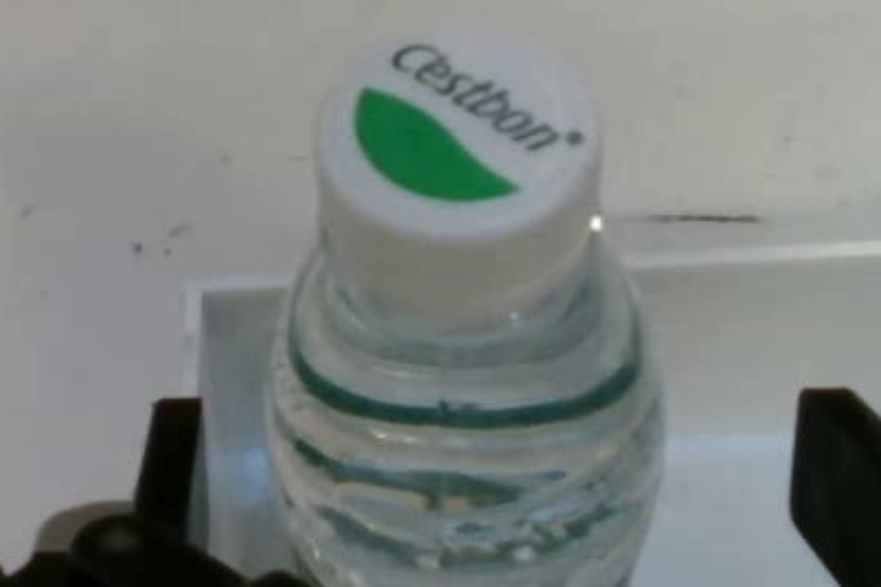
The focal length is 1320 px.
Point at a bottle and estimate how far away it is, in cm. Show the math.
Location: (467, 426)
Edge pixels: (277, 339), (647, 339)
Size in pixels = 647 - 277 = 370 px
Real size ~ 5.1 cm
Depth = focal length * real size / size in pixels = 1320 * 5.1 / 370 = 18.2 cm
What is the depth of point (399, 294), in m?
0.152
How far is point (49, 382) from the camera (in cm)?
35.5
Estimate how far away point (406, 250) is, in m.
0.144
